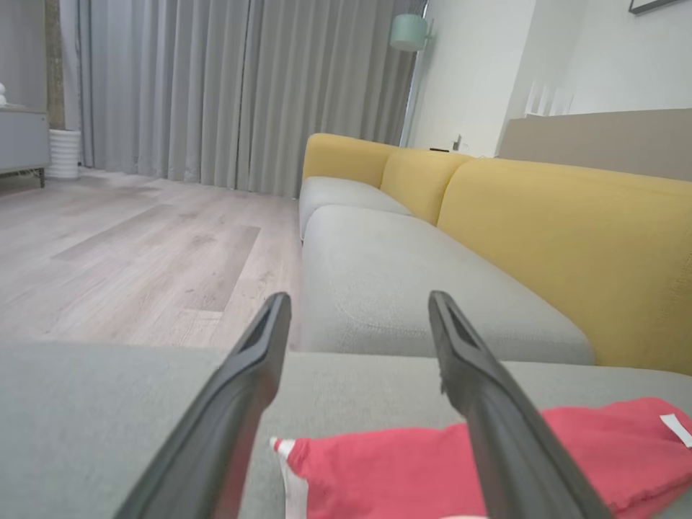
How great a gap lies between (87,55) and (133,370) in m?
3.830

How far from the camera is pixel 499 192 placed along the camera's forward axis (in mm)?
1209

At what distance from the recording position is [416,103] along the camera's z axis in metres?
3.216

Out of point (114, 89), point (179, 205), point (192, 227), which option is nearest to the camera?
point (192, 227)

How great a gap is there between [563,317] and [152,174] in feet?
11.871

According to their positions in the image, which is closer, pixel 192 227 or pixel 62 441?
pixel 62 441

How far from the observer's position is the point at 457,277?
0.820m

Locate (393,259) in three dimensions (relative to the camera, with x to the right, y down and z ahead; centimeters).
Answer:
(11.7, -0.1, 86.7)

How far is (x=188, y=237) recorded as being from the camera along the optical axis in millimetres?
1904

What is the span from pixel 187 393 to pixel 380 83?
3599 mm

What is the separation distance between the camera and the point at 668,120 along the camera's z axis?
3.119 ft

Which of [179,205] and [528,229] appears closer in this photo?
[528,229]

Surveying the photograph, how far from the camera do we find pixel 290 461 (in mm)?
239

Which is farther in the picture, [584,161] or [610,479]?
[584,161]

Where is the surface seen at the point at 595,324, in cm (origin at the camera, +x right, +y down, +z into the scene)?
(55.0, 14.2, 74.3)

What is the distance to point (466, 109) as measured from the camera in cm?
220.3

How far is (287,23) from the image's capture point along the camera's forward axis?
316.0 cm

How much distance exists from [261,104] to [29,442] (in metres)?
3.501

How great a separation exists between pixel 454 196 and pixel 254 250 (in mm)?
1043

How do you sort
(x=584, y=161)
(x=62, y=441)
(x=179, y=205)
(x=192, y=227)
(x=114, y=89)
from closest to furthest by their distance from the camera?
(x=62, y=441)
(x=584, y=161)
(x=192, y=227)
(x=179, y=205)
(x=114, y=89)

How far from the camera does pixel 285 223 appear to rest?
8.310 feet

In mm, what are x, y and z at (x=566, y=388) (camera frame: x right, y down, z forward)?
(279, 162, 422)

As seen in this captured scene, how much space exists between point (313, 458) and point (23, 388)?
267mm
